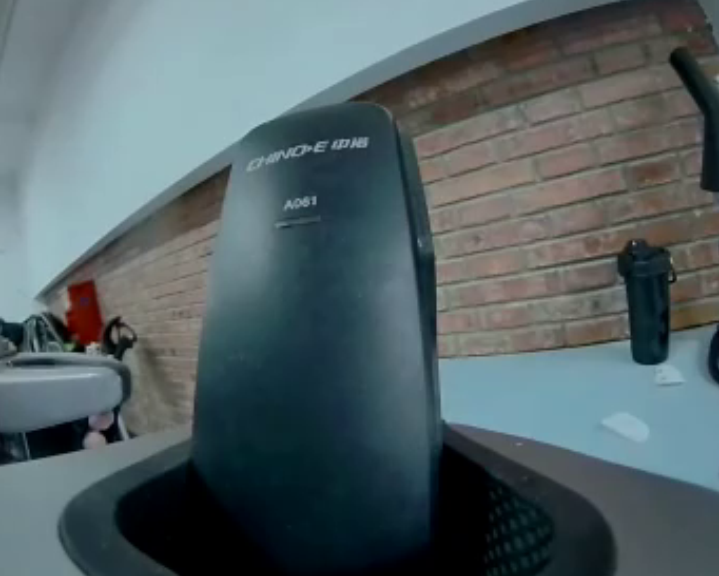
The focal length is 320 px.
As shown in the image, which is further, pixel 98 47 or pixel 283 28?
pixel 98 47

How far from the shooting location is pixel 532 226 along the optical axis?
61.7 centimetres

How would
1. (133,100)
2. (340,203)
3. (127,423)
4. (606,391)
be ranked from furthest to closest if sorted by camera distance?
(127,423), (133,100), (606,391), (340,203)

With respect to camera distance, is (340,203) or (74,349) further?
(74,349)

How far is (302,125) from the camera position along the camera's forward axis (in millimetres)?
94

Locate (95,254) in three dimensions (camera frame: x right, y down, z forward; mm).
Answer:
(-1719, -194, 1682)

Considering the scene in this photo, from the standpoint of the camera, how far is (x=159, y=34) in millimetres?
835

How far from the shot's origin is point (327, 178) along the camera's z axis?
8.9 cm

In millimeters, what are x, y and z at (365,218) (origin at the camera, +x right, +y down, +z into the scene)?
(2, -19, 84)

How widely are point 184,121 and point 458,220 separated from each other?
0.875 metres

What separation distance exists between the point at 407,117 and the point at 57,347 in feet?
7.772

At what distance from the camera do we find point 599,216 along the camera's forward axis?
0.550 metres

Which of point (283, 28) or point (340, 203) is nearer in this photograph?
point (340, 203)

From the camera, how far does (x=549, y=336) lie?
0.645 meters

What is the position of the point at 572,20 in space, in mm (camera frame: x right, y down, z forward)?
(455, -536, 465)

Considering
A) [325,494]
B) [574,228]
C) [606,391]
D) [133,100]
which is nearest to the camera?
[325,494]

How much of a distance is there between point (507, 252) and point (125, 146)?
143.9 centimetres

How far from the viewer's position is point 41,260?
7.296 ft

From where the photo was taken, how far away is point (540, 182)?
1.933ft

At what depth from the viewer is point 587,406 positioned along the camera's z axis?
426 millimetres

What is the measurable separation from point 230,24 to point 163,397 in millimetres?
1794

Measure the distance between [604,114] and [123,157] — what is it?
1.603m

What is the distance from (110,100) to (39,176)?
183.2 cm
